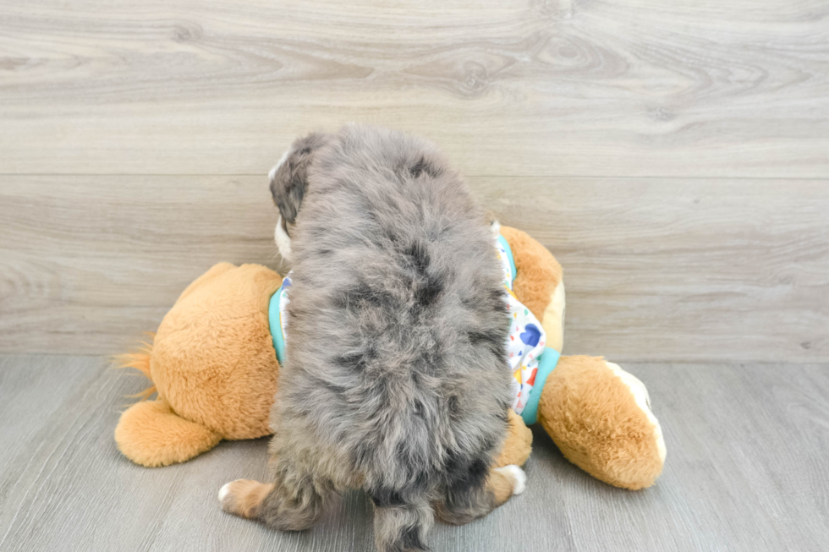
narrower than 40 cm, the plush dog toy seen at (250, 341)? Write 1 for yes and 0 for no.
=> 1
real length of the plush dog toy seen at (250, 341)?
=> About 41.0 cm.
